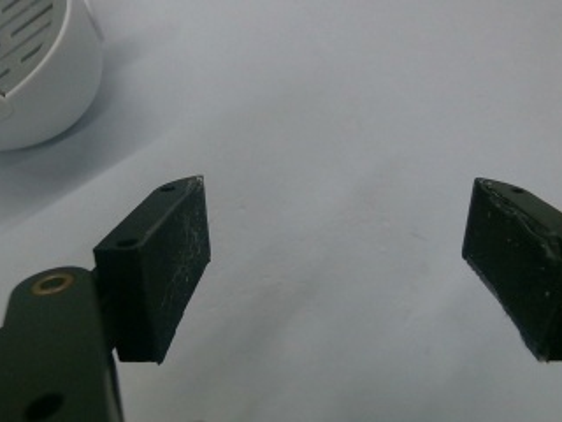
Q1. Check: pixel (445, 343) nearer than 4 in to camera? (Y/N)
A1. N

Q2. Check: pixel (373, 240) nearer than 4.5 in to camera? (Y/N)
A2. N

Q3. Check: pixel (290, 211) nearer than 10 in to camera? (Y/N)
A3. Y

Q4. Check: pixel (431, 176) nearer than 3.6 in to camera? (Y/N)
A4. N

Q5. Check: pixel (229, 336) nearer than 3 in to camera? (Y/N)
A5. N

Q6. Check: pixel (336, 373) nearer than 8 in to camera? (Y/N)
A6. Y

